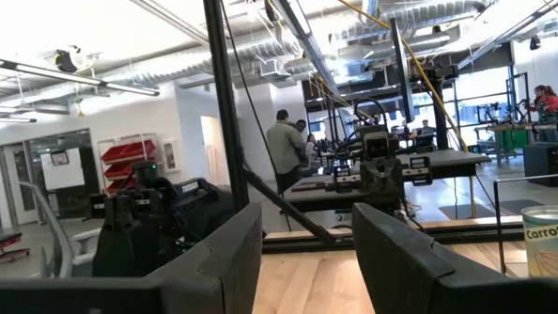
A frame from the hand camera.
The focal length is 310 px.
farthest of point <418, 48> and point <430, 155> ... Point <418, 48>.
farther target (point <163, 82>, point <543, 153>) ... Point <163, 82>.
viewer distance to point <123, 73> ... 5.32 metres.
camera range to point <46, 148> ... 5.46 metres.
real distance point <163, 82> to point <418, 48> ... 4.72 metres.
